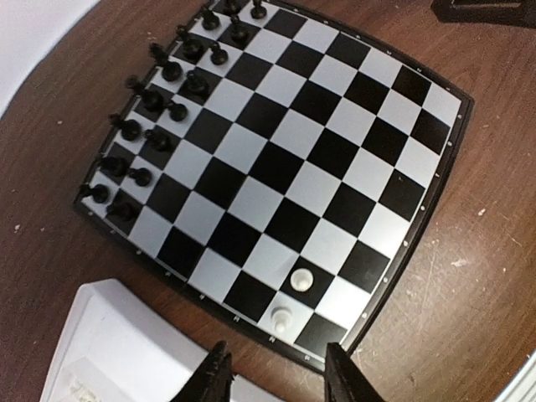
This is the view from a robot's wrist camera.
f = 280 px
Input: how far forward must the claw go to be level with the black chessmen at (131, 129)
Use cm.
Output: approx. 15.9 cm
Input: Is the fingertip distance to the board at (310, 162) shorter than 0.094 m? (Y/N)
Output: N
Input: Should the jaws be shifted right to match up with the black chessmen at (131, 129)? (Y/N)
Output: N
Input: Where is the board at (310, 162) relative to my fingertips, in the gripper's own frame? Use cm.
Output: right by 2.4 cm, up by 3.2 cm, forward by 14.3 cm
